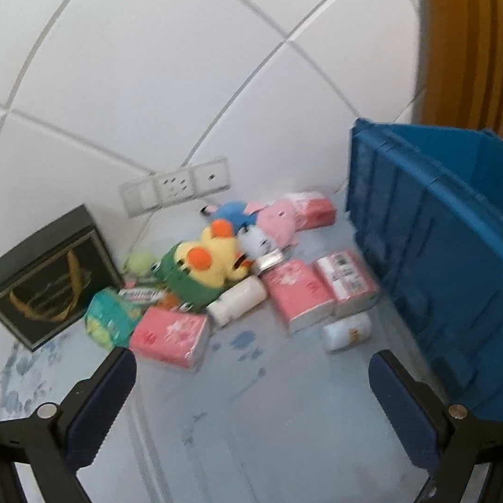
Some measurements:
How long is the white bottle at <249, 292> please (metres)? Round it.
Approx. 0.11m

Estimate, in the real 3D scene, the distance from the black box at <42, 286> to the white bottle at <249, 292>. Measure in metres. Round it.
Approx. 0.39m

Could a parallel gripper set to 0.037m close around the white bottle at <249, 292>? Reply YES or NO.
NO

